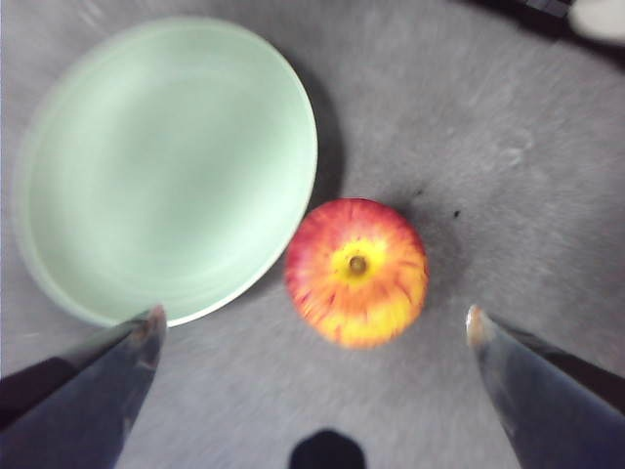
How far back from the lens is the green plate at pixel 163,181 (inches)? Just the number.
11.7
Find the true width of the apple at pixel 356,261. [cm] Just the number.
6.4
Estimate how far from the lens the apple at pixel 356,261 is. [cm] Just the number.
19.6
